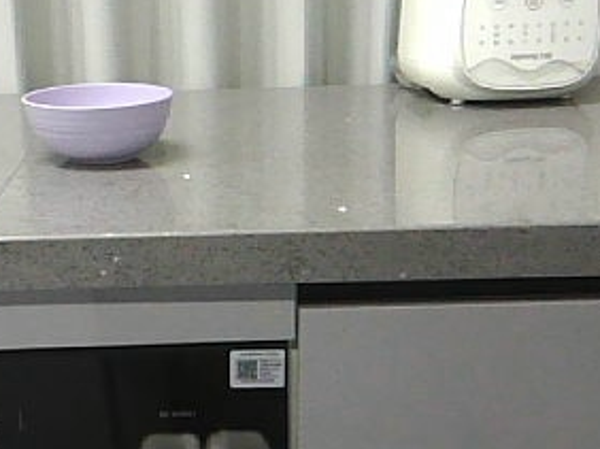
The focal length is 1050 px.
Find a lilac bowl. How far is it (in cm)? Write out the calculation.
Position in the image: (94, 122)
Edges: (30, 123), (164, 123)
Size in pixels = 164 - 30 = 134 px
Physical size ≈ 11.6 cm
Depth = focal length × physical size / size in pixels = 1050 × 11.6 / 134 = 90.9 cm
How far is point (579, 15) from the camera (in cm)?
112.0
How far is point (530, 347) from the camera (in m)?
0.772
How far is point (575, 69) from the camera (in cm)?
113.7
